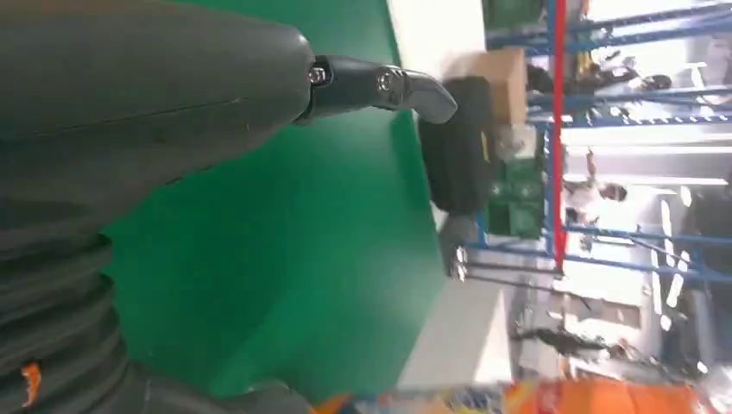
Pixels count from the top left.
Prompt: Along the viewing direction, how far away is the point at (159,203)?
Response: I'd estimate 29.0 centimeters.

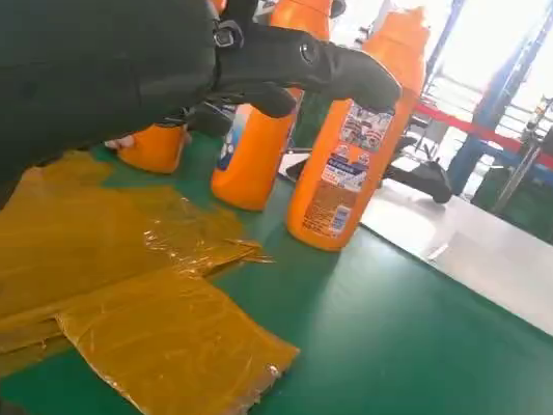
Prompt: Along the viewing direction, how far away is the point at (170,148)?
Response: I'd estimate 55.6 centimeters.

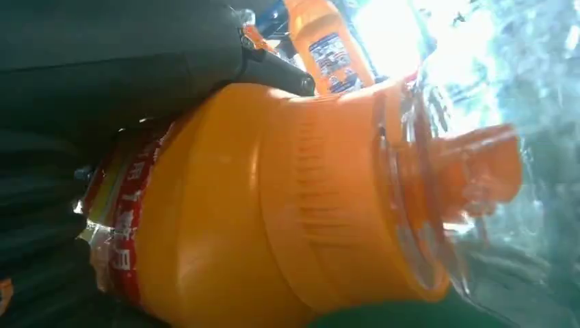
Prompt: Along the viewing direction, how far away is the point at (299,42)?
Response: I'd estimate 42.5 centimeters.

